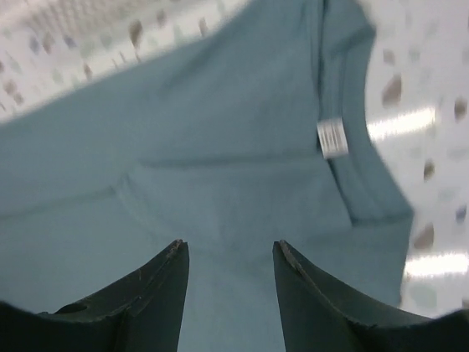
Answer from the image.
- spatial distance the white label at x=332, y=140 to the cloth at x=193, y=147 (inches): 5.2
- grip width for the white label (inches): 0.8
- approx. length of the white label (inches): 1.2
